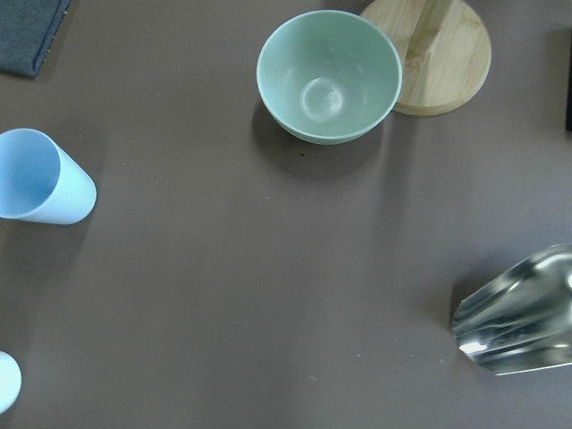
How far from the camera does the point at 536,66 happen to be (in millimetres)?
444

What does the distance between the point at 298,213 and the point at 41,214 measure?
22.8 cm

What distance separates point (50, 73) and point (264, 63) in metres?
0.247

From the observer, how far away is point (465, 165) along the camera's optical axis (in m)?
0.421

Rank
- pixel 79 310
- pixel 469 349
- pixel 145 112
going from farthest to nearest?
pixel 145 112
pixel 79 310
pixel 469 349

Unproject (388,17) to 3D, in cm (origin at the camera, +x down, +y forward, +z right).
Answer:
(-21.3, 44.9, 11.0)

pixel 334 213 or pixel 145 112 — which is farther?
pixel 145 112

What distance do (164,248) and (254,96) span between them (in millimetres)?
186

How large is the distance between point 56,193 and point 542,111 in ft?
1.564

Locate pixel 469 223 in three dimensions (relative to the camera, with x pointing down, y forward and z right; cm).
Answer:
(1.1, 40.8, 18.0)

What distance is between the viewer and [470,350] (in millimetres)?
371

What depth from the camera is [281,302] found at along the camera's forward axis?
39.5 cm

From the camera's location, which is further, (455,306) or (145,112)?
(145,112)

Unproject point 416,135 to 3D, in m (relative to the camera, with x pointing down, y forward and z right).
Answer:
(-0.081, 0.429, 0.134)

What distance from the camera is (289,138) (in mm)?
432

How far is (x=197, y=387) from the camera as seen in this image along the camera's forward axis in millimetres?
380

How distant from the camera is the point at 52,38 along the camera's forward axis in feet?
1.513

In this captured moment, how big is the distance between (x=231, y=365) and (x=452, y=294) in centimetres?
21.8

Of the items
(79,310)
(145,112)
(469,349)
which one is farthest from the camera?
(145,112)

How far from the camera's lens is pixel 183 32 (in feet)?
1.517

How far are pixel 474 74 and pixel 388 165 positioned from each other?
0.134 metres

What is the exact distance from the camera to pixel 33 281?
405 mm

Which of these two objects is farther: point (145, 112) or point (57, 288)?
point (145, 112)
